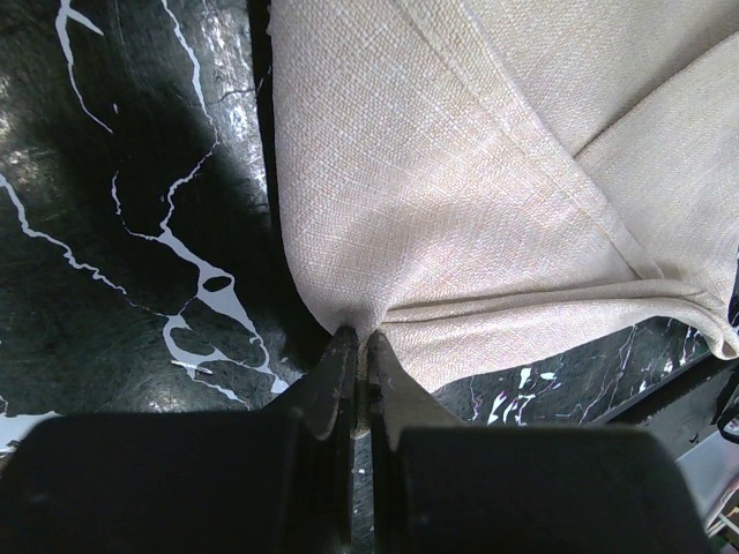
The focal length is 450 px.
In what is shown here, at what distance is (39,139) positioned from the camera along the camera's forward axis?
0.089 m

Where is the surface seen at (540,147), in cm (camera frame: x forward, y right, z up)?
(15.1, 5.7, 4.5)

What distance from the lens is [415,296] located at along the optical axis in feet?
0.497

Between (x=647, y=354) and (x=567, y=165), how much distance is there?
7.47 inches

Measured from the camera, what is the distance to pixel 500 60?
0.416ft

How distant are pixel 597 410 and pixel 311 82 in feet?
0.932

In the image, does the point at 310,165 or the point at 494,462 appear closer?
the point at 494,462

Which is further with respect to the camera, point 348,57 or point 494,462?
point 348,57

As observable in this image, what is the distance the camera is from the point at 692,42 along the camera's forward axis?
0.547ft

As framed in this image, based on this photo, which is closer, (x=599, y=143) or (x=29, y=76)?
(x=29, y=76)

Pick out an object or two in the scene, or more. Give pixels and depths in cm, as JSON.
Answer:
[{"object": "napkin", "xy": [462, 173], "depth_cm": 14.3}]

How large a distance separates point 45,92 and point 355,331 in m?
0.096

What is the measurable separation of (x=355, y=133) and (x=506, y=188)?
0.062 metres

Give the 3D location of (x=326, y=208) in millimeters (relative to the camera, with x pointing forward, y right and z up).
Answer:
(124, -12, 20)

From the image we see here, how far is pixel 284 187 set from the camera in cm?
11.6

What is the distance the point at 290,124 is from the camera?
10.8cm

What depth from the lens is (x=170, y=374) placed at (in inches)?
5.14

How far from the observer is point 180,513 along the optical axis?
1.24 inches
